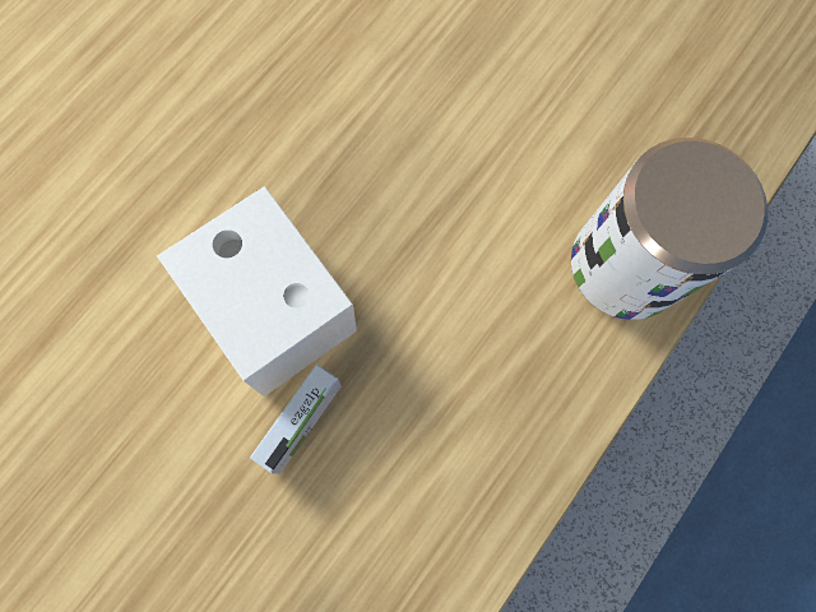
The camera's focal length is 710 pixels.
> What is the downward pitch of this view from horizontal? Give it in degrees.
76
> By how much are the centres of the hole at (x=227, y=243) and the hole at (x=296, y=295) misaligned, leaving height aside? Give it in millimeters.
48
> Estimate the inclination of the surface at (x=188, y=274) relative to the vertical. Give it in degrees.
90
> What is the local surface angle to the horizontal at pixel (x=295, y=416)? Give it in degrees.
0
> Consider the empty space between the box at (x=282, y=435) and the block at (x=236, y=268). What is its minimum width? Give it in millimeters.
9
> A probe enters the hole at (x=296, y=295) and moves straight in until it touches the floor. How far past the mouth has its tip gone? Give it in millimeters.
4
